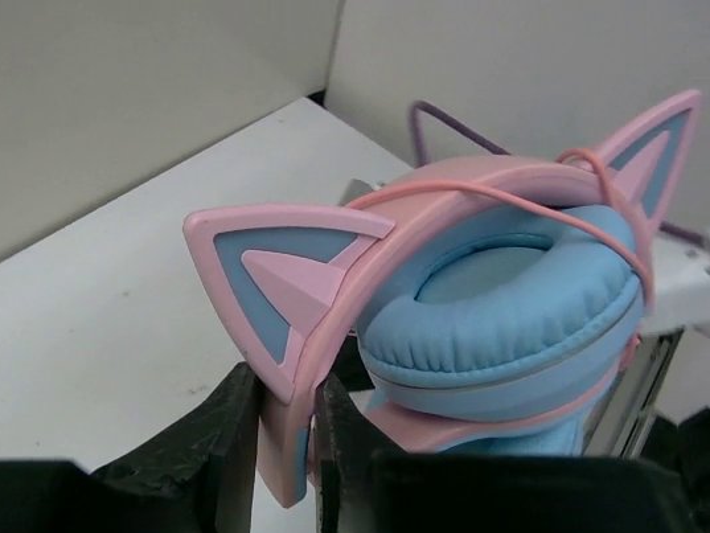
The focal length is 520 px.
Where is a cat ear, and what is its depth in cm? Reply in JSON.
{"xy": [271, 263], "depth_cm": 12.2}
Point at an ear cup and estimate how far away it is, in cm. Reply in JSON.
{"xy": [509, 316], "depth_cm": 13.1}
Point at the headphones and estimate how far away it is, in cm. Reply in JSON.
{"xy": [491, 281], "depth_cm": 14.8}
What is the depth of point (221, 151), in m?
0.86
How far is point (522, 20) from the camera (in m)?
0.70
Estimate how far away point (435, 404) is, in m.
0.15
